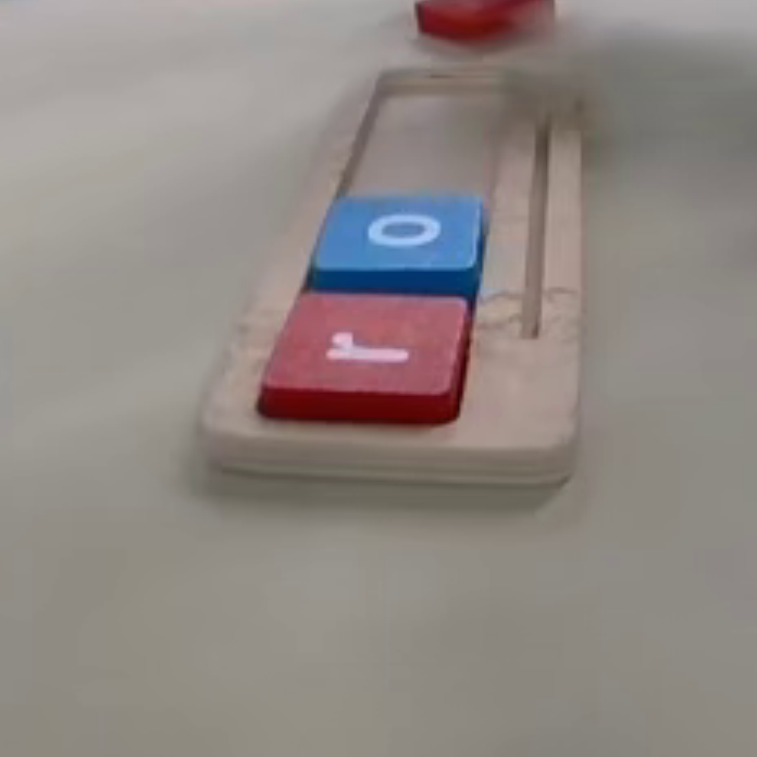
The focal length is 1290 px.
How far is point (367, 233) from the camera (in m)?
0.24
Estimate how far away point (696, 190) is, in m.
0.27
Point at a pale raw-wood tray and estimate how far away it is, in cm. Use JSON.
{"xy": [481, 132], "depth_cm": 29.8}
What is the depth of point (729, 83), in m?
0.32
